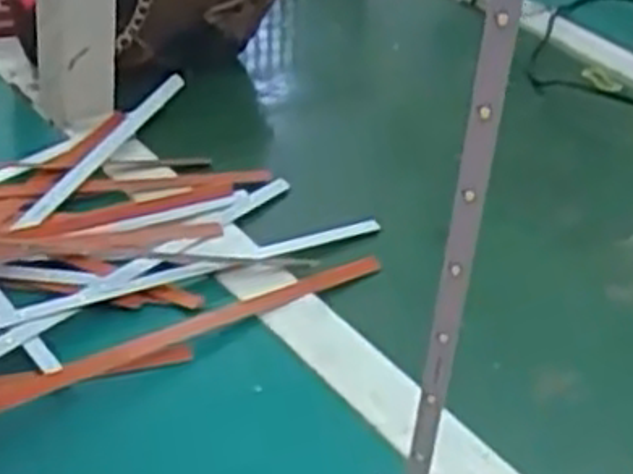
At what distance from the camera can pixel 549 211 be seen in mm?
686

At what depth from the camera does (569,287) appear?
25.32 inches

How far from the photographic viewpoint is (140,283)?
0.583 metres

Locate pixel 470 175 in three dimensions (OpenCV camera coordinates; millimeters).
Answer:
(51, -21, 354)

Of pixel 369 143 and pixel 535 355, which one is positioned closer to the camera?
pixel 535 355

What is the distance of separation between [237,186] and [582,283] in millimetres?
221

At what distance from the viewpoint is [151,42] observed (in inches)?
29.59

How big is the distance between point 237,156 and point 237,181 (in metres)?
0.050

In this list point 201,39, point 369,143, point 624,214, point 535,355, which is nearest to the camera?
point 535,355

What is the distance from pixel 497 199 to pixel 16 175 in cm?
29.9

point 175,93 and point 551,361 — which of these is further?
point 175,93

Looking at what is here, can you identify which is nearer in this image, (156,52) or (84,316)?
(84,316)

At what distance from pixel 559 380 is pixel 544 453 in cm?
4.8

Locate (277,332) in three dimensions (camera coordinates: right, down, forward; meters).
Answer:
(-0.021, 0.052, 0.576)

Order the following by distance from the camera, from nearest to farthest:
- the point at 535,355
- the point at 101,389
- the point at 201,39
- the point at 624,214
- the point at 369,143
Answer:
the point at 101,389
the point at 535,355
the point at 624,214
the point at 201,39
the point at 369,143

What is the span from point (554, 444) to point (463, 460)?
0.089m

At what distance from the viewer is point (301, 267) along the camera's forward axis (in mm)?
619

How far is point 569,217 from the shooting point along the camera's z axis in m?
0.689

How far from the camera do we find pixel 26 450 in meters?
0.498

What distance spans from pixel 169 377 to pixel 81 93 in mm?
260

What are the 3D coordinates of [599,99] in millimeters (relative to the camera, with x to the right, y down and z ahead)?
(216, -105, 812)

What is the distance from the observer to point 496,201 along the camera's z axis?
675 mm

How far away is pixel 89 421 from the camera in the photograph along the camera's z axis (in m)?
0.514
